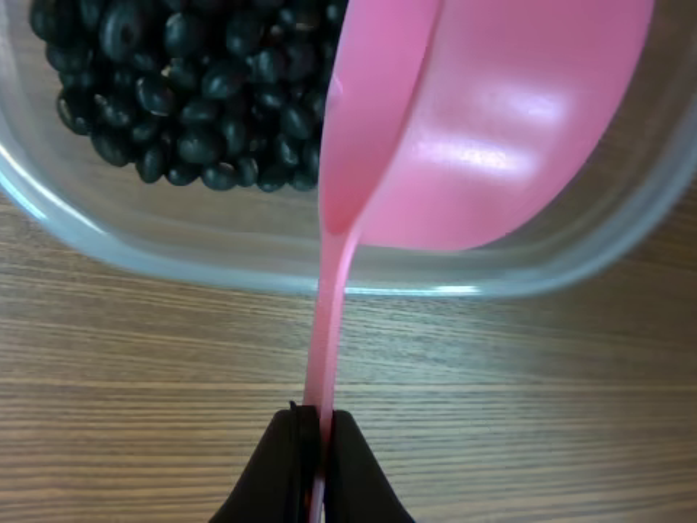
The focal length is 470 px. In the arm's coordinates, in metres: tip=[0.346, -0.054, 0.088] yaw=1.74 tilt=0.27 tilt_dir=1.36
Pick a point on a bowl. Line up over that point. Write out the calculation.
Bowl: pixel (234, 238)
Where the gripper would land: (250, 223)
Error right in the image ≈ -0.006 m
Error up in the image ≈ -0.006 m
Image right, in the arm's axes = (cos(yaw), sin(yaw)) = (cos(1.74), sin(1.74)) = (-0.168, 0.986)
Image up, in the arm's axes = (-sin(yaw), cos(yaw)) = (-0.986, -0.168)
Move = error right × image right + error up × image up = -0.006 × (-0.168, 0.986) + (-0.006) × (-0.986, -0.168) = (0.007, -0.005) m
Goal = tip + move = (0.346, -0.054) + (0.007, -0.005) = (0.353, -0.059) m
Length of the move = √(0.007² + (-0.005)²) = 0.009 m
Lined up already (within 0.02 m)? 0.009 < 0.02, so yes
